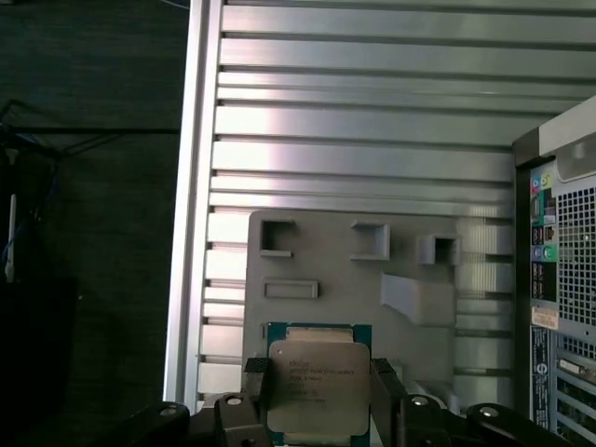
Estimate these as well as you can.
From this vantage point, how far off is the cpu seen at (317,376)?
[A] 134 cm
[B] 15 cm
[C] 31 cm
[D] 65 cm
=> [B]
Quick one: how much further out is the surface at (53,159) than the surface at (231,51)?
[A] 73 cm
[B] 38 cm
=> [A]
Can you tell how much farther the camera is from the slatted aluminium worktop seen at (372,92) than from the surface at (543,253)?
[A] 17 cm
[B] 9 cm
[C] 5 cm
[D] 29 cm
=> [C]
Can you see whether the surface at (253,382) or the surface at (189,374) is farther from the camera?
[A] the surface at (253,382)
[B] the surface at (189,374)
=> [B]
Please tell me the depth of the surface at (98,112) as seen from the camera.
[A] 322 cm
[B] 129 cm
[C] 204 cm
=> [B]
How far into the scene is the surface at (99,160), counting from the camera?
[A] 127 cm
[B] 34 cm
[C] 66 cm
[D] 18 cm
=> [A]
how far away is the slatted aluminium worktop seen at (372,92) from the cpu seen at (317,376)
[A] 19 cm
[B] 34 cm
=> [B]
